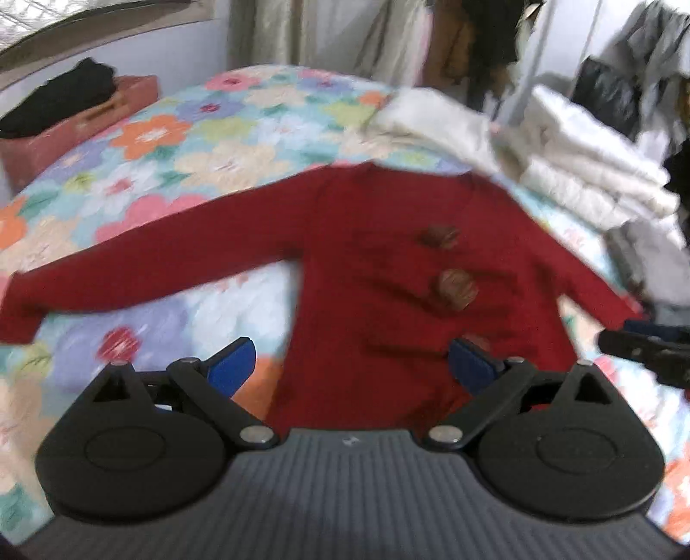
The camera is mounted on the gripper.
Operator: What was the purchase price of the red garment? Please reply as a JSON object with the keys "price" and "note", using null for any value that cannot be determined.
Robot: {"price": null, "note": "The price cannot be determined from the photo."}
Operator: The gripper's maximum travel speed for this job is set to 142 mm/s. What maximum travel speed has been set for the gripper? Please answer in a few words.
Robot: 142 mm/s.
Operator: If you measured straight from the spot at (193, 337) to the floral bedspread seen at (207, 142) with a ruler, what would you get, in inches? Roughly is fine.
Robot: Roughly 15 inches in a straight line.
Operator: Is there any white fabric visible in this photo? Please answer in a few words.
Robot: Yes, there is.
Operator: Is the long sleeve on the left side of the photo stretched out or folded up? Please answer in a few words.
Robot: Stretched out.
